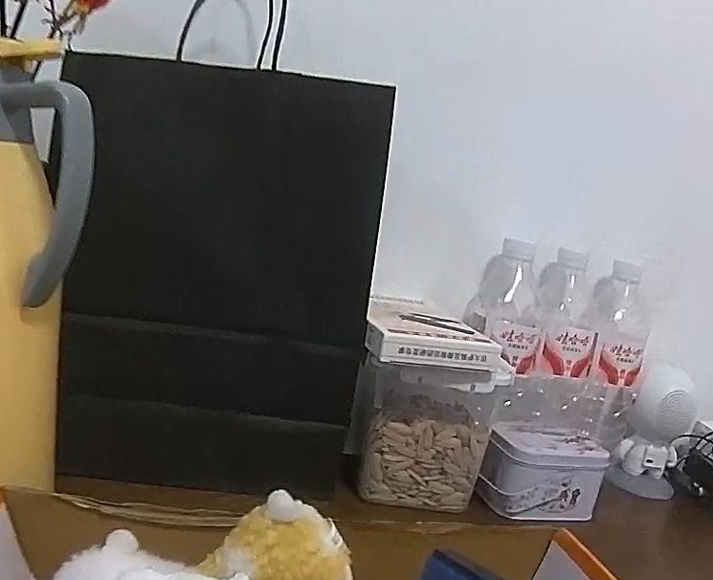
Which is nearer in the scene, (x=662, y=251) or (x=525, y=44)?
(x=525, y=44)

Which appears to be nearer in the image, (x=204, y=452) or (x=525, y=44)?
(x=204, y=452)

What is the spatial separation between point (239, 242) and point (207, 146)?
0.247 feet

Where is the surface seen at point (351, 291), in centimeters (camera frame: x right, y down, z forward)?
(-0.4, 0.1, 53.9)

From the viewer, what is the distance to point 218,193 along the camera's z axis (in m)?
0.52

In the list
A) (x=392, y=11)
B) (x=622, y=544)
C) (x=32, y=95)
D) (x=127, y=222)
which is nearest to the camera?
(x=32, y=95)

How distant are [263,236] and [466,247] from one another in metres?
0.23

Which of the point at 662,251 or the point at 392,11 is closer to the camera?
the point at 392,11

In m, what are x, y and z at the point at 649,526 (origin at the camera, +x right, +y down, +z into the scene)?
(0.287, 0.209, 0.612)

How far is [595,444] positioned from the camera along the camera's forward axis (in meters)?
0.62

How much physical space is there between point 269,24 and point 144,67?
151 millimetres

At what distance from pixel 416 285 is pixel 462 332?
13.0cm

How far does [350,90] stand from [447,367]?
0.21m

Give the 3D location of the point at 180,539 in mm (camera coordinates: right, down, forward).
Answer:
(-90, 131, 351)

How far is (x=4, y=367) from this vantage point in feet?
1.21

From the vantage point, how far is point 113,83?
49.7 cm

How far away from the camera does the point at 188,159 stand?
513mm

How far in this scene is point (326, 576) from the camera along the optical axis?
289mm

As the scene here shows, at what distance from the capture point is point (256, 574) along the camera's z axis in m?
0.28

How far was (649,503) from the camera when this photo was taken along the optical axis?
669 mm

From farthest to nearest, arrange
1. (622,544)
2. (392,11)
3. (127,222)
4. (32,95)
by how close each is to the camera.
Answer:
(392,11), (622,544), (127,222), (32,95)

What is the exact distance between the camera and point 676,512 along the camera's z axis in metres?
0.66

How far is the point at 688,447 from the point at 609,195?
28.6cm
